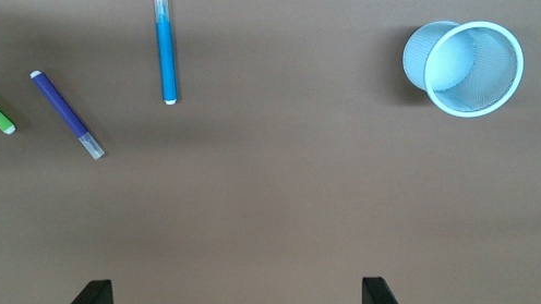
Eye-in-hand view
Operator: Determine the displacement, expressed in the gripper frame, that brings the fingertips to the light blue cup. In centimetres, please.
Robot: right 24.3, up 10.0, forward 32.5
